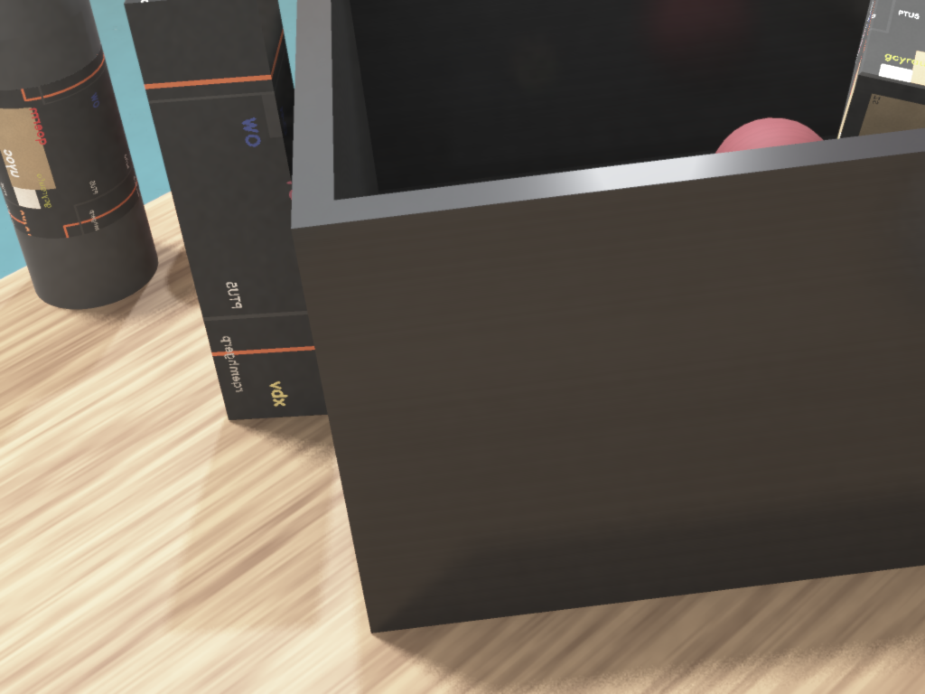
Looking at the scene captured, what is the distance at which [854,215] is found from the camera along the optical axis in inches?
17.11

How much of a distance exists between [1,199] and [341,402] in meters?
2.339

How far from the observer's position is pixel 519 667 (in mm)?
509

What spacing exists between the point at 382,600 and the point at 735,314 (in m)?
0.160

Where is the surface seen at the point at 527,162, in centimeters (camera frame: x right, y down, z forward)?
(3.2, -9.2, 74.9)

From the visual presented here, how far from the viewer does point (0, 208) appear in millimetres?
2627

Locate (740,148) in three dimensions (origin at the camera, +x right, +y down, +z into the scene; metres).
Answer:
(0.121, -0.086, 0.654)

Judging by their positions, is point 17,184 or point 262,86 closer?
point 262,86

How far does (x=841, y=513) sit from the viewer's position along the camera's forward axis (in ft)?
1.668

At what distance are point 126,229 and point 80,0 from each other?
10.8cm

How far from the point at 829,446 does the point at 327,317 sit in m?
0.171

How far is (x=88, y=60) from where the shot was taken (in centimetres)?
64.3

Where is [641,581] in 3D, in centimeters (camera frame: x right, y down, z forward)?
(6.2, 8.1, 52.1)

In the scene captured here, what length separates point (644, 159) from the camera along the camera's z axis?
752mm

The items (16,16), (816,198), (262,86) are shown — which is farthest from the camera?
(16,16)

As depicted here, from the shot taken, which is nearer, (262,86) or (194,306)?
(262,86)

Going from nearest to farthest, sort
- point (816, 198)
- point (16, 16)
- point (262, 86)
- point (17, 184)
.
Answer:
1. point (816, 198)
2. point (262, 86)
3. point (16, 16)
4. point (17, 184)

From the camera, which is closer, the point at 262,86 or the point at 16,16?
the point at 262,86

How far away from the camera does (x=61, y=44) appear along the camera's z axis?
628mm

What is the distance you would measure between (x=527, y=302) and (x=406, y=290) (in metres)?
0.036

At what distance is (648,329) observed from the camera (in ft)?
1.490

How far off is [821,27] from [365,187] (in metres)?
0.246

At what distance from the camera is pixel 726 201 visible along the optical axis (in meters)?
0.428
